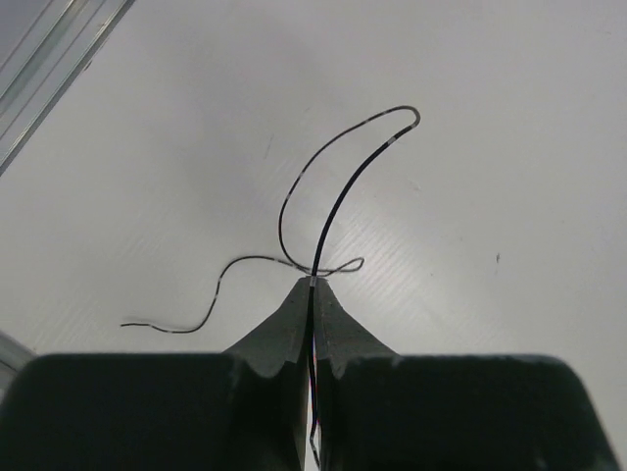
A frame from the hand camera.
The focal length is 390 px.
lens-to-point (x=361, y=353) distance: 7.7 centimeters.
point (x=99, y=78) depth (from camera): 24.1 centimeters.
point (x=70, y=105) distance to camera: 24.3 centimeters.
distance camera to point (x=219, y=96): 24.7 centimeters.
